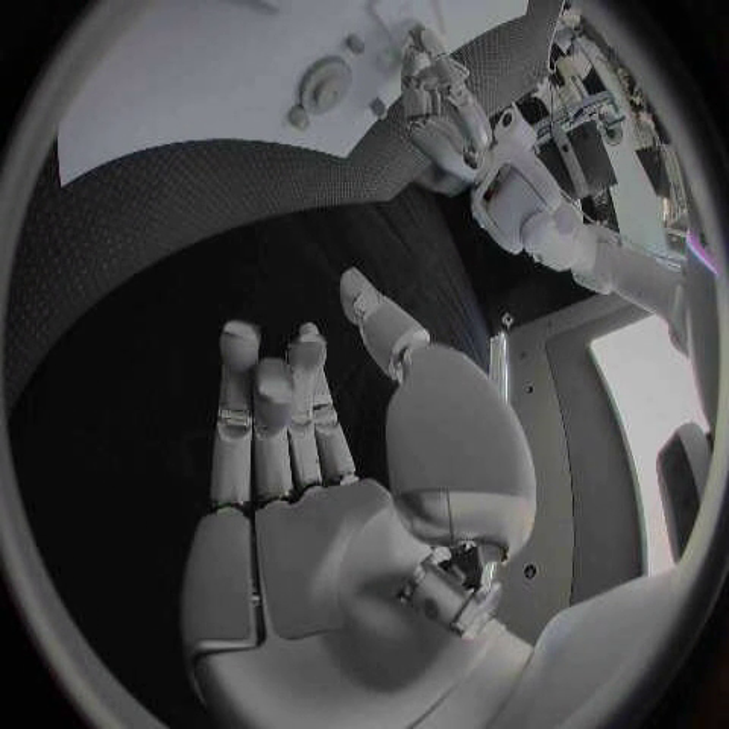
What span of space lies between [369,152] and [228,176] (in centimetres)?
29.0

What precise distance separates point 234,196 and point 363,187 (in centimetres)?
38.0

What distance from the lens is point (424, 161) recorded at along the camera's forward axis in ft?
1.742

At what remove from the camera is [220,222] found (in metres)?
0.232

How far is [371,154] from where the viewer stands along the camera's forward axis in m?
0.343

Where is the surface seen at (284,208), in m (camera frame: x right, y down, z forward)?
(-0.141, -0.235, 0.332)

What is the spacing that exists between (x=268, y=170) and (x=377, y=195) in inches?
18.92

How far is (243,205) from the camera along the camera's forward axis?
242 mm

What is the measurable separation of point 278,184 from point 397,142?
27.9 centimetres

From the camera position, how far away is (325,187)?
0.363 metres

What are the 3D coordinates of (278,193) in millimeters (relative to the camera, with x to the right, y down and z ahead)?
(-133, -226, 281)

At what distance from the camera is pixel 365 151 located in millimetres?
321

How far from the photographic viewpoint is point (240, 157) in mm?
165

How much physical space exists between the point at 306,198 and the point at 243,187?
0.168m

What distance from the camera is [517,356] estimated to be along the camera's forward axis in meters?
2.601

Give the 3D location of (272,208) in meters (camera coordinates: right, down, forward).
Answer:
(-0.153, -0.220, 0.306)

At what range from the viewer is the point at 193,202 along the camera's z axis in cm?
16.4
